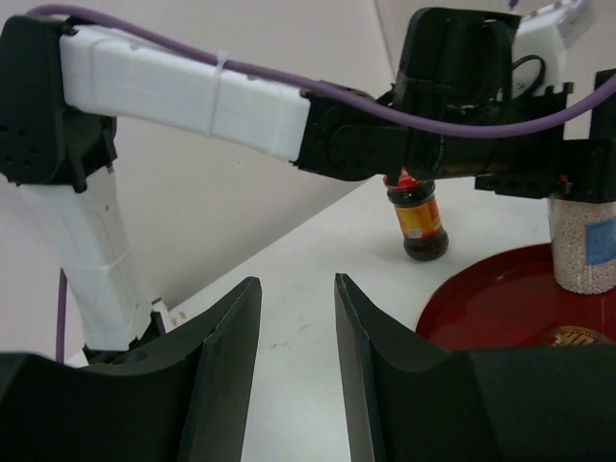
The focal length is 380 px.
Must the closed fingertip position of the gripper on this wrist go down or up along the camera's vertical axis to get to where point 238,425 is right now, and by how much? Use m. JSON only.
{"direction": "down", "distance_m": 0.034}

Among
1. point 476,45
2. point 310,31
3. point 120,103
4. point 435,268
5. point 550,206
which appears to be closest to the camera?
point 476,45

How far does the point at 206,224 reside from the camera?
0.785 meters

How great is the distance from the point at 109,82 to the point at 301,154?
0.481 ft

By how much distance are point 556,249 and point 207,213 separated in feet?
2.003

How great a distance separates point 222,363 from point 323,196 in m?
0.839

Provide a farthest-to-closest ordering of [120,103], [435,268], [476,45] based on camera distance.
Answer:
[435,268], [120,103], [476,45]

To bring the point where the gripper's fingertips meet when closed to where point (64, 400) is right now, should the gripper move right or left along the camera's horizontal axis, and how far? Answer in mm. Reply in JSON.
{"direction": "left", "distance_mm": 20}

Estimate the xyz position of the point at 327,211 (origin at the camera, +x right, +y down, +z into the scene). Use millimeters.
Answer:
(39, -51, 831)

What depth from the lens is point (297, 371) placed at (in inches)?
18.65

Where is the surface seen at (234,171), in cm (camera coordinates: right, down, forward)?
(-15.6, -13.0, 78.7)

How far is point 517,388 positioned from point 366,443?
0.049 m

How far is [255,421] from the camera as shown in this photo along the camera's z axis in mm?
434

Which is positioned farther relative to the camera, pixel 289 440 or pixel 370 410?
pixel 289 440

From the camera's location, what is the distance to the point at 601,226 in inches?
14.00

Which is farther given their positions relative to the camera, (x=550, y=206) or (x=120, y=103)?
(x=550, y=206)

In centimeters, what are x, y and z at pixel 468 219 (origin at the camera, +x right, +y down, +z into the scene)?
(25.5, -2.3, 60.7)

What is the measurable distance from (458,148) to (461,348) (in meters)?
0.233

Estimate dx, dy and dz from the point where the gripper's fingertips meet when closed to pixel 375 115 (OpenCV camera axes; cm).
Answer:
(5.1, -10.2, 11.2)

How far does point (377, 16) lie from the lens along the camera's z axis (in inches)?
33.99

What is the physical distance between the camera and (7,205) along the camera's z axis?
60.1 centimetres

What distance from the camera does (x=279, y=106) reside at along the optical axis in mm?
268

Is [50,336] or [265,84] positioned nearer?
[265,84]

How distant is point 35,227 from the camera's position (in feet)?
2.065

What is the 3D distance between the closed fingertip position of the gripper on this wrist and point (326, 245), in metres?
0.559

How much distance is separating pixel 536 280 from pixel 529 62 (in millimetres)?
256

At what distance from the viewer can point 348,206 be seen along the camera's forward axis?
0.813 meters
